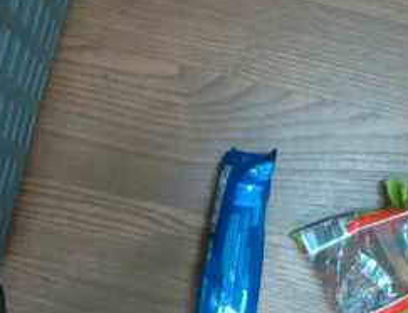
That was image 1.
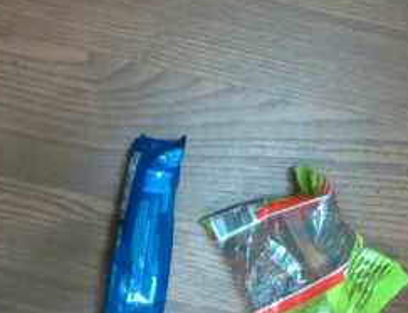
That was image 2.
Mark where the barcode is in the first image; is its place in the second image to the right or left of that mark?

Left.

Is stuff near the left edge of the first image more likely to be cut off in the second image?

Yes.

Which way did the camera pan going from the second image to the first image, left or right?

Left.

